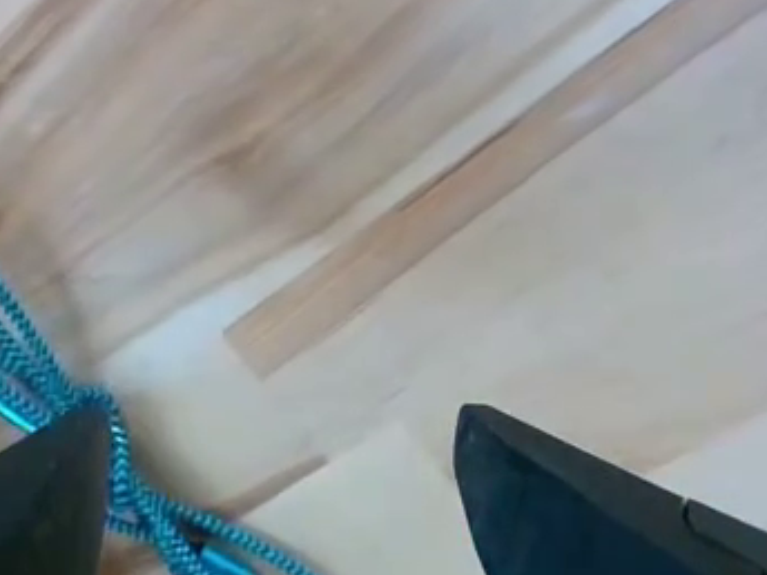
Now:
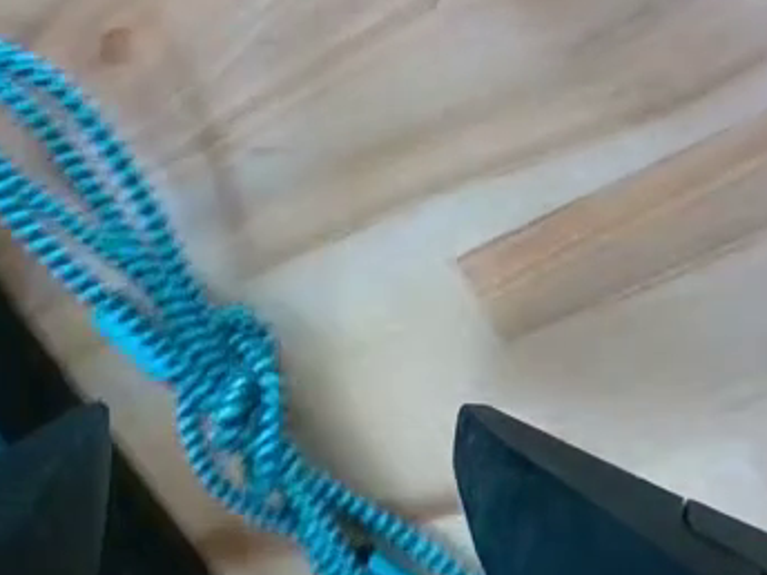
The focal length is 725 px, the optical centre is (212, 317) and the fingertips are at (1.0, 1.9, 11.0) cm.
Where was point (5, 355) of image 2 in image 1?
out of view
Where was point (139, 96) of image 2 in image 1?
[9, 254]
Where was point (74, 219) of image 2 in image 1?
out of view
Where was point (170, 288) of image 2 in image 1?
[44, 377]
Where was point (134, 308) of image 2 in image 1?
[21, 395]
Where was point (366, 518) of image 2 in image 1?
[196, 521]
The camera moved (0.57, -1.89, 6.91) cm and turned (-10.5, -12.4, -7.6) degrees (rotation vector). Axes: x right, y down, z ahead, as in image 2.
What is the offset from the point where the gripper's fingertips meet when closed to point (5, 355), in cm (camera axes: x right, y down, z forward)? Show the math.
In image 1: out of view, so can't triangulate
Depth ≈ 15.4 cm
Right of the camera = (x - centre x) * depth / focal length = (5 - 212) * 15.4 / 725 = -4.4 cm
Down from the camera = (y - centre y) * depth / focal length = (355 - 317) * 15.4 / 725 = 0.8 cm
Offset = (right, down, depth) - fingertips = (-4.4, 0.8, 15.4) - (1.0, 1.9, 11.0) = (-5.4, -1.1, 4.4) cm
Between the fingers? no
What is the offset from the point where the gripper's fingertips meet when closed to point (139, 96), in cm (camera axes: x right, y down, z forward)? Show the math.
In image 1: (9, 254)
Lens distortion: small
Corrected for the turn = (9, 254) rotated by (10.5, 12.4, 7.6) degrees = (186, 105)
Parallax in x = 186 - 139 = 47 px
Pixels from centre = 186 - 212 = -26 px
Depth = (focal length * move right - pixels from centre * move ahead) / parallax = (725 * 0.57 - (-26) * 6.91) / 47 = (413.25 - (-179.66)) / 47 = 592.91 / 47 = 12.6 cm
Right of the camera = (x - centre x) * depth / focal length = (139 - 212) * 12.6 / 725 = -1.3 cm
Down from the camera = (y - centre y) * depth / focal length = (96 - 317) * 12.6 / 725 = -3.8 cm
Offset = (right, down, depth) - fingertips = (-1.3, -3.8, 12.6) - (1.0, 1.9, 11.0) = (-2.3, -5.7, 1.6) cm
Between the fingers? no
